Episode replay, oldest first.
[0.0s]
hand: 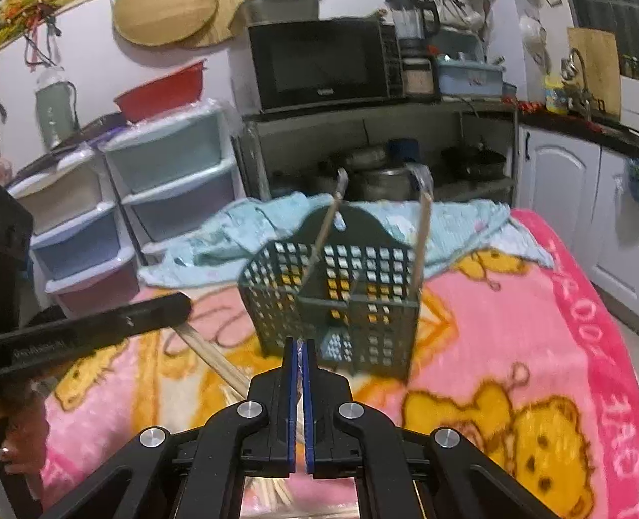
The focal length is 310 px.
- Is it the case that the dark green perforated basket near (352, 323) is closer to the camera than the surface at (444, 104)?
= yep
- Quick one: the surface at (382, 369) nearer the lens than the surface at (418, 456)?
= nope
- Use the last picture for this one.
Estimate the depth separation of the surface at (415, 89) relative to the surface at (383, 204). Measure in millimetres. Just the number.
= 185
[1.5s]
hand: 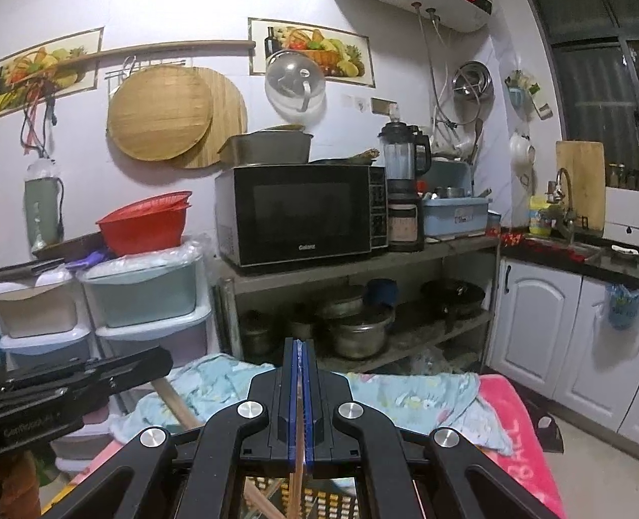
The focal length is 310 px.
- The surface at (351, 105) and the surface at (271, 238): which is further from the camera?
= surface at (351, 105)
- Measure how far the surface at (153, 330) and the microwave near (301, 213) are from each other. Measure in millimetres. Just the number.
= 498
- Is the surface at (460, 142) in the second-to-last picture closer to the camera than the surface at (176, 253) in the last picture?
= nope
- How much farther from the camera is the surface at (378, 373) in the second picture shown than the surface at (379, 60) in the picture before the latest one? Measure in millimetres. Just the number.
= 267
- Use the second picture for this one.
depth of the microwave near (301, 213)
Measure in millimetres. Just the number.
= 815
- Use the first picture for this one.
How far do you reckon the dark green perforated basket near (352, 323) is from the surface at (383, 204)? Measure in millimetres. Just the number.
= 479
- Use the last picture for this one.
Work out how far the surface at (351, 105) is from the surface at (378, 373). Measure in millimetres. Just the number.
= 1097
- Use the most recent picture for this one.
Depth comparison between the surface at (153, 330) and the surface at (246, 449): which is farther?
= surface at (153, 330)
